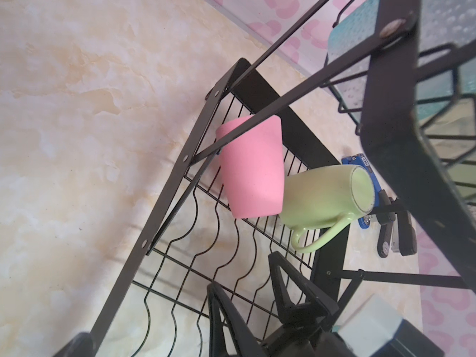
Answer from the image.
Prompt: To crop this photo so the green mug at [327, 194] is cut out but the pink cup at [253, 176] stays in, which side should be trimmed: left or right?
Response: Right.

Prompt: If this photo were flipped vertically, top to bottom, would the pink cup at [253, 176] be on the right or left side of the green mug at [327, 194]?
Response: Left.

